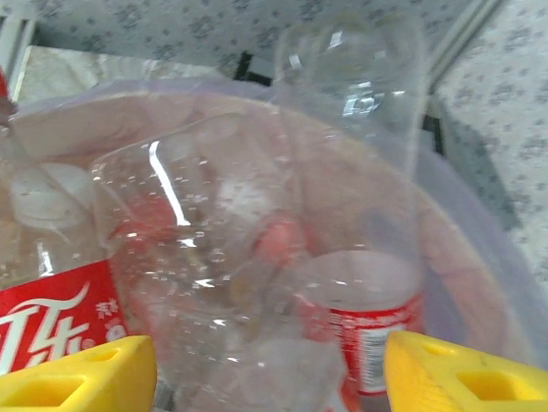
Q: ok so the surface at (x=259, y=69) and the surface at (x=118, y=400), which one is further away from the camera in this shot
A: The surface at (x=259, y=69)
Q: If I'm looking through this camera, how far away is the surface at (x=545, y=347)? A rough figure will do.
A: 54 centimetres
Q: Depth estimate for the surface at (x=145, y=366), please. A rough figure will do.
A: 9 centimetres
